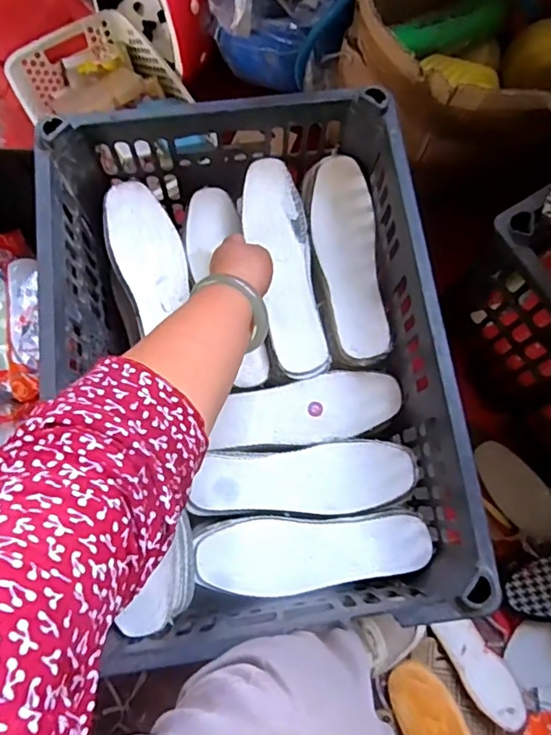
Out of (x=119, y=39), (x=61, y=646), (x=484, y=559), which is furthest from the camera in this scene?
(x=119, y=39)

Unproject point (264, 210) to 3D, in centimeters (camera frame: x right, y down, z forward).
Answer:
(-1.2, -17.0, 59.2)

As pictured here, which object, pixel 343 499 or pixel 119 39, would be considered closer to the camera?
pixel 343 499

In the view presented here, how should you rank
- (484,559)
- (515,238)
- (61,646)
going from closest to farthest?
(61,646), (484,559), (515,238)

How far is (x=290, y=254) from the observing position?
0.596 m

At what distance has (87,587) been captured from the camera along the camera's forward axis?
0.216m

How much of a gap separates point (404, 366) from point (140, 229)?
0.317m

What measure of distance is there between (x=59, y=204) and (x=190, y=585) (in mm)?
375

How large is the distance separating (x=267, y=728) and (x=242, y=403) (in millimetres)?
344

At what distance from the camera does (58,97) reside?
82.6 cm

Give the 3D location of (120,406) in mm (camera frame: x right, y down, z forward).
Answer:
(-89, 22, 315)

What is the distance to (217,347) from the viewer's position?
41.3cm

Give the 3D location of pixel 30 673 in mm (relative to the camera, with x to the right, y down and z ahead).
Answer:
(-78, 97, 173)

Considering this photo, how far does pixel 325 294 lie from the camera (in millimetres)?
605

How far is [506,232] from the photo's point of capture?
19.72 inches

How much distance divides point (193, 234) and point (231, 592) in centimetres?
37.9

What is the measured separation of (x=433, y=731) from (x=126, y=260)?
62.1 cm

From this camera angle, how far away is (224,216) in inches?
24.51

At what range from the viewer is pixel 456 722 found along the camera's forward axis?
0.619m

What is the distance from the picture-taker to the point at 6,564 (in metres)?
0.192

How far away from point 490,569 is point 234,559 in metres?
0.231

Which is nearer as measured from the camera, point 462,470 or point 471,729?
point 462,470

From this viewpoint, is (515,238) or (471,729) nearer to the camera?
(515,238)
